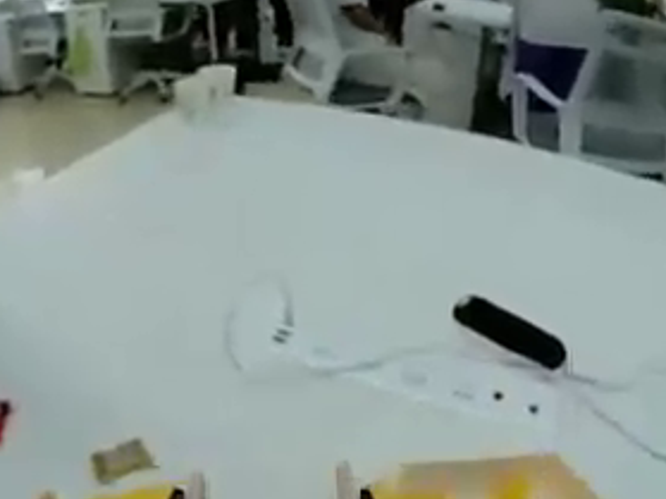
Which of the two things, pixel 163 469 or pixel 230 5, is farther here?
pixel 230 5

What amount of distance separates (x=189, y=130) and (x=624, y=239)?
74.0cm

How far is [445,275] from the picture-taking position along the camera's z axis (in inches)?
21.43

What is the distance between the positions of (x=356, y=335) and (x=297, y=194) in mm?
274

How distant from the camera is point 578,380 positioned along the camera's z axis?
0.420 meters

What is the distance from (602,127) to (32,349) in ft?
5.195

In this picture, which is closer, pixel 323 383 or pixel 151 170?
pixel 323 383

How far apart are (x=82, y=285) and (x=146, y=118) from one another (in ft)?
9.672

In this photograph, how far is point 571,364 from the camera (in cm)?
43.7

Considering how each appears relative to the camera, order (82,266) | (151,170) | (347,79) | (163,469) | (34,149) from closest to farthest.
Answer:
1. (163,469)
2. (82,266)
3. (151,170)
4. (347,79)
5. (34,149)

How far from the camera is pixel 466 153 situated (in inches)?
32.46

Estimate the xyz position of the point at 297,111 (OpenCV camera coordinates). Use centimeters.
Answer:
(-6.7, -27.2, 96.8)

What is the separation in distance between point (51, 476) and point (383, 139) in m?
0.715

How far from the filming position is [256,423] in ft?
1.235

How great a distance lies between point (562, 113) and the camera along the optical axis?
1.395 meters

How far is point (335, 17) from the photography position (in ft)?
5.644

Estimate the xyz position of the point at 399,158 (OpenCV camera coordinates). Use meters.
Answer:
(0.107, -0.143, 0.791)

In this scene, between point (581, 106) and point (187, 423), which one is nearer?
point (187, 423)

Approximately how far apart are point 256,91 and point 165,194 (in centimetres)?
292.2

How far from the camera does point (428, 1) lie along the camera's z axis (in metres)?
2.543

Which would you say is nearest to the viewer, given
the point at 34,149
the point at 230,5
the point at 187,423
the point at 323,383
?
the point at 187,423

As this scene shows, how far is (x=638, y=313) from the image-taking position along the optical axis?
0.498 m

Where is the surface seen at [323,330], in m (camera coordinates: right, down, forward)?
(-0.008, 0.076, 0.468)
